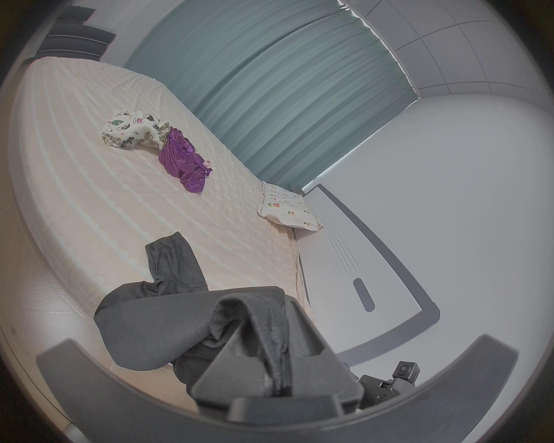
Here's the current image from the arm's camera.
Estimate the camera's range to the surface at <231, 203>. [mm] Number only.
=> 723
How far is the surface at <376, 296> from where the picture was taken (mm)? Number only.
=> 444
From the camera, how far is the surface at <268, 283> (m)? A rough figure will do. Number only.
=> 0.56
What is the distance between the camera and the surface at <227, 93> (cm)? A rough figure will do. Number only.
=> 131
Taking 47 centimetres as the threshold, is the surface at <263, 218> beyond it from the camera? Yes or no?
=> Yes.
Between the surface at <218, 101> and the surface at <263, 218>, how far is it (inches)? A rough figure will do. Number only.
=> 60
